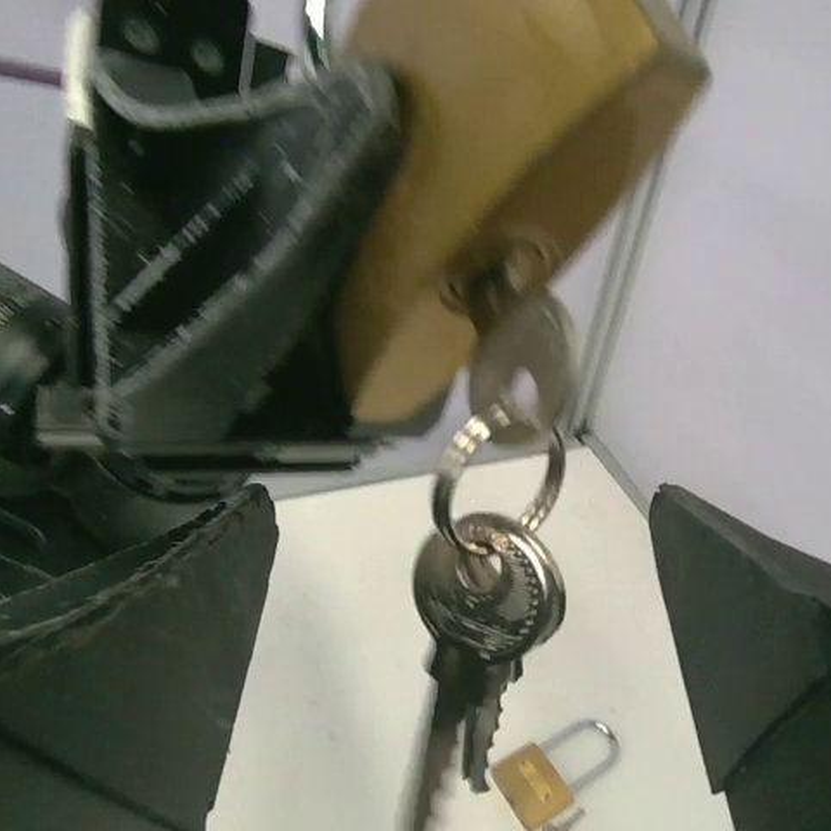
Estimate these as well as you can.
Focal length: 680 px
how much distance between gripper fingers and the brass padlock at (541,104)
[cm] No need to be exact. Reply in plain English.
Answer: 10 cm from the fingertips.
